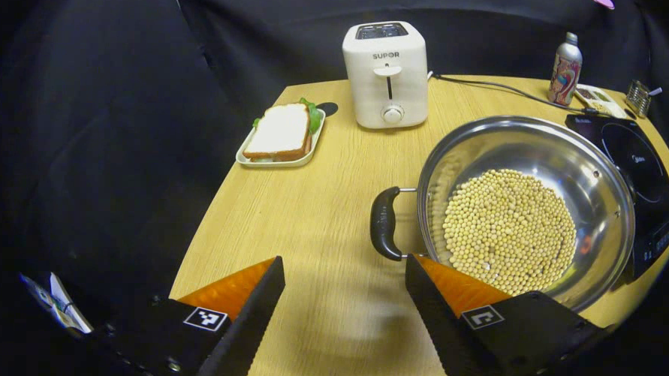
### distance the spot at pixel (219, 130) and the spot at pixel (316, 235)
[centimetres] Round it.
56 cm.

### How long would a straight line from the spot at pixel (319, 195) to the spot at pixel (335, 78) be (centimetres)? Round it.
43 cm.

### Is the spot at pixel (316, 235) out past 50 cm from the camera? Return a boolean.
False

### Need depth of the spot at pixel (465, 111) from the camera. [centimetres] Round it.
37 cm.

